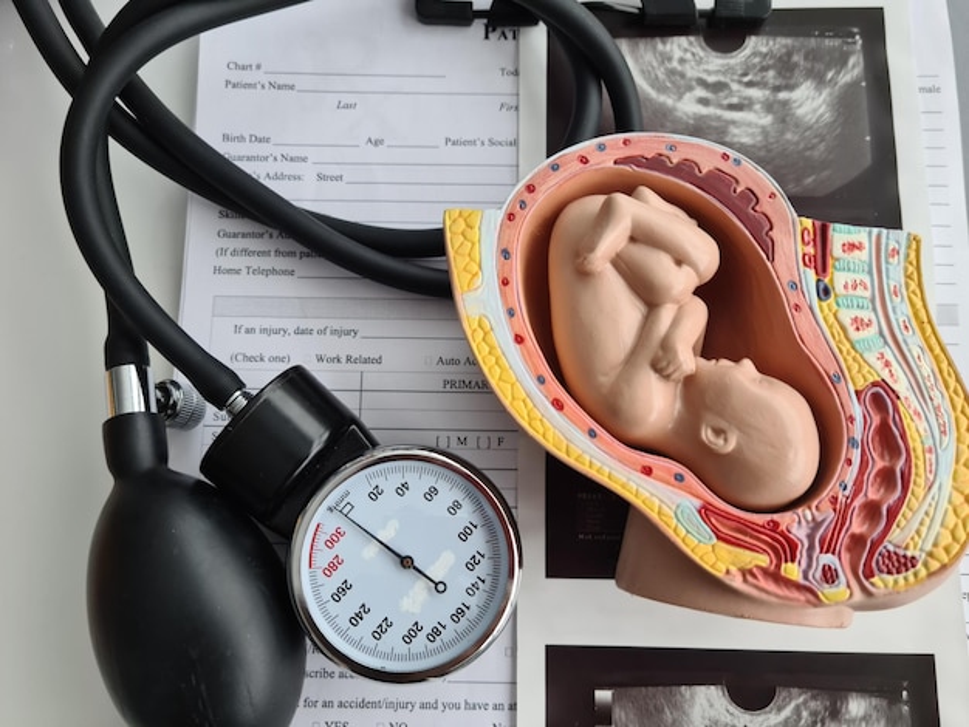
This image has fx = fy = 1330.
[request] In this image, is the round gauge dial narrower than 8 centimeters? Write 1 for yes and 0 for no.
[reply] 1
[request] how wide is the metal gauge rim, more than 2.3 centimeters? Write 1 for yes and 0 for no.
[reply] 1
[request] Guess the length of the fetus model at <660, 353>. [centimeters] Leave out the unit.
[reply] 8.2
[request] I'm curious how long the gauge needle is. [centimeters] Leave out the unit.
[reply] 3.1
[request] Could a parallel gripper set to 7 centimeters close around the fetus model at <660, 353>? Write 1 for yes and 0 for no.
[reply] 1
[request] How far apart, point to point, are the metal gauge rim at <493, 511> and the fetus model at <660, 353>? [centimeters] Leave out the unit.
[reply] 5.4
